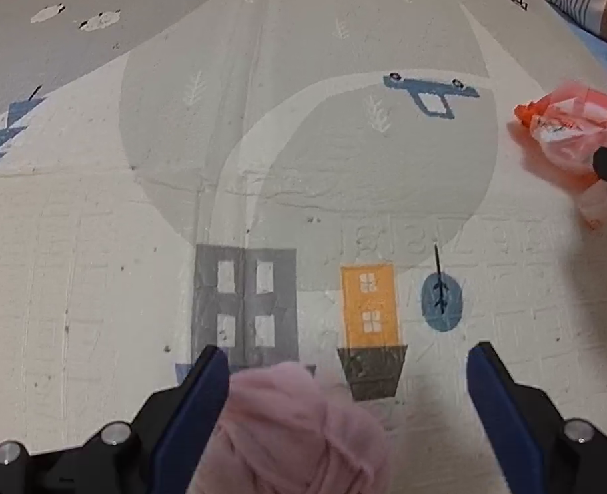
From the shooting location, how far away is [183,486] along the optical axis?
0.256 ft

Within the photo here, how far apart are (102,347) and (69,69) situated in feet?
0.75

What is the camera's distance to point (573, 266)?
7.95 inches

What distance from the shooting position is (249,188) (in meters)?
0.21

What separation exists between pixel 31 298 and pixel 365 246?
0.17 meters

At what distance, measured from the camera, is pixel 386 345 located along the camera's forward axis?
0.18 m

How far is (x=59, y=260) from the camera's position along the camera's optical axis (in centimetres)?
18.2

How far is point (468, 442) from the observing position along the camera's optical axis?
0.511ft

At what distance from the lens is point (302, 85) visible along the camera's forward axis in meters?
0.26

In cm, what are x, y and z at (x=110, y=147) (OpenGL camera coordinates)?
(-11.7, 5.9, -22.1)

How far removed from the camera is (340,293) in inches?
7.31

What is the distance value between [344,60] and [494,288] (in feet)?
0.63

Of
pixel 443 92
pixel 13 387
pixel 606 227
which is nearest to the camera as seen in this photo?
pixel 13 387

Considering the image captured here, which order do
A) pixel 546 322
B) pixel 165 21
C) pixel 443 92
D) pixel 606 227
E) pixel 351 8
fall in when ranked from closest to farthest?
pixel 546 322 < pixel 606 227 < pixel 443 92 < pixel 165 21 < pixel 351 8

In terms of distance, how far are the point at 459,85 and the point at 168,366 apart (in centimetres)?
27.3

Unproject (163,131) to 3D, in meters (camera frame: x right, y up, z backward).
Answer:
(-0.085, 0.068, -0.229)

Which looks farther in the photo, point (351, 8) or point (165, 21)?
point (351, 8)

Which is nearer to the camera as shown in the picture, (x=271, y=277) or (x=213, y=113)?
(x=271, y=277)

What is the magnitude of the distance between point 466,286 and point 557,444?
13.2cm

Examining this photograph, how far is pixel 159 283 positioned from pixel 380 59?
228 mm

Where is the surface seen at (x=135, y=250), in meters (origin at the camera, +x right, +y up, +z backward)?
(-0.082, -0.002, -0.188)

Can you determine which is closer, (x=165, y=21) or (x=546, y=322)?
(x=546, y=322)

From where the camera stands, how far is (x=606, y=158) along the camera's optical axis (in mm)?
170
